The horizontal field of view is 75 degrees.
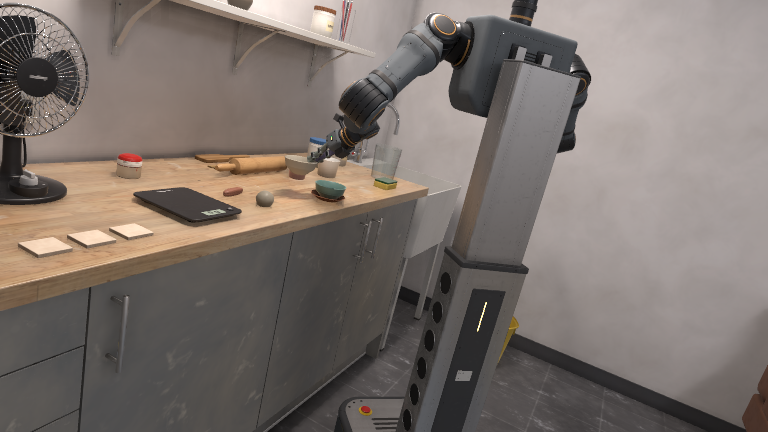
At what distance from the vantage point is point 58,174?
1286 mm

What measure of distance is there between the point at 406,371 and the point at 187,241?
1654 millimetres

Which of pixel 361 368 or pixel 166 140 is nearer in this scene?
pixel 166 140

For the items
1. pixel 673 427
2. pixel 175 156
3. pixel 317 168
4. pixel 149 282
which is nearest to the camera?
pixel 149 282

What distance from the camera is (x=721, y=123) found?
7.763 feet

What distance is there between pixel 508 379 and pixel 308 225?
1.666 meters

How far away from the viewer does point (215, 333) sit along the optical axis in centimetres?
129.2

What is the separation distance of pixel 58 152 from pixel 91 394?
2.393 feet

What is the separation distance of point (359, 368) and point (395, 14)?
1.898 m

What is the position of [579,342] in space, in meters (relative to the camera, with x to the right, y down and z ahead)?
(1.095, 0.709, 2.797)

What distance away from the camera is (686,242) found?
98.32 inches

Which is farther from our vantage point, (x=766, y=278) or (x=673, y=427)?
(x=673, y=427)

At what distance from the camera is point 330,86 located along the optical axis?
244.1 centimetres

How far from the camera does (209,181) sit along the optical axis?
154.5 centimetres

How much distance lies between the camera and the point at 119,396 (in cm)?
106.9

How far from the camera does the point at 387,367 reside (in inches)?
96.62

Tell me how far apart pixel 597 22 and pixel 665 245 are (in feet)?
3.894

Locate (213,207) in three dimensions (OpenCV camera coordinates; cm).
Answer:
(-43.0, -2.1, 125.8)

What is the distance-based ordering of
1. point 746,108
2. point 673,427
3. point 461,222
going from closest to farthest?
point 461,222, point 746,108, point 673,427

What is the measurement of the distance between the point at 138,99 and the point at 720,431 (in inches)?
119.45

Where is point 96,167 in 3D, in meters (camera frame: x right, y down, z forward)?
(-0.816, -0.138, 1.418)

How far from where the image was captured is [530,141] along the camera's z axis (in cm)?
121.6

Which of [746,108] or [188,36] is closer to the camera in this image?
[188,36]
